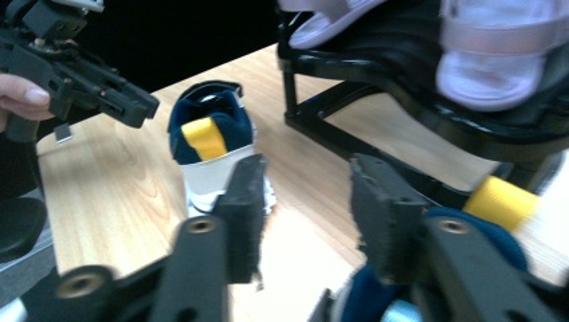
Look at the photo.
distance from camera to the spot at pixel (109, 122)? Answer in a sentence.

The range from the camera to the spot at pixel (109, 122) is 17.6 in.

Range to the spot at pixel (246, 95)? Answer in a sentence.

The distance from the camera to the spot at pixel (246, 95) is 18.2 in.

I'm trying to figure out how much farther back the spot at pixel (415, 30) is than the spot at pixel (482, 26). Any idea? Answer in a sentence.

With the spot at pixel (482, 26) set to zero depth, the spot at pixel (415, 30) sits at 3.9 in.

Checking: how far is the spot at pixel (246, 95) from the spot at pixel (109, 122)? Answer in a sentence.

The direct distance between the spot at pixel (246, 95) and the spot at pixel (109, 122) works out to 8.5 in.

